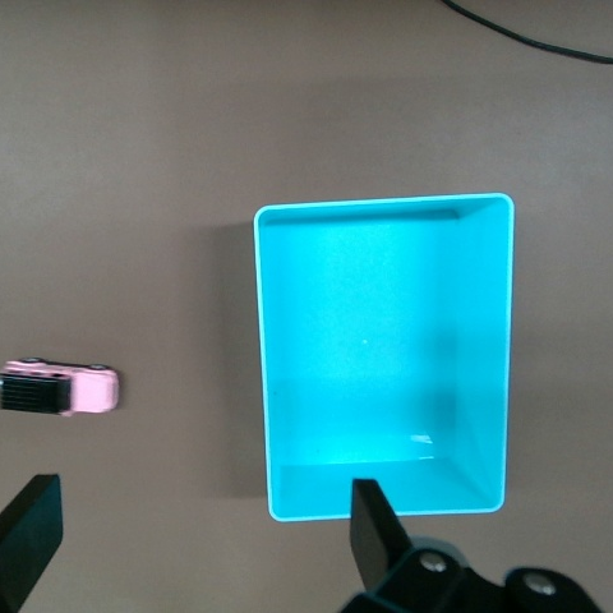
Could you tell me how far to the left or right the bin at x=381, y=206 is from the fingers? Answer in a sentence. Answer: The arm's lateral step to align the jaws with the bin at x=381, y=206 is 14.8 centimetres right.
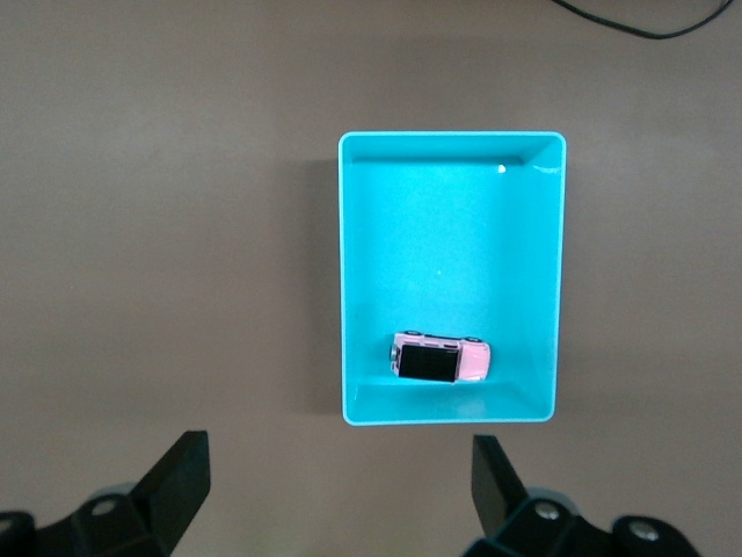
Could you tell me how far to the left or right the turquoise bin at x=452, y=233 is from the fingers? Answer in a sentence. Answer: The arm's lateral step to align the jaws with the turquoise bin at x=452, y=233 is 11.7 centimetres right.
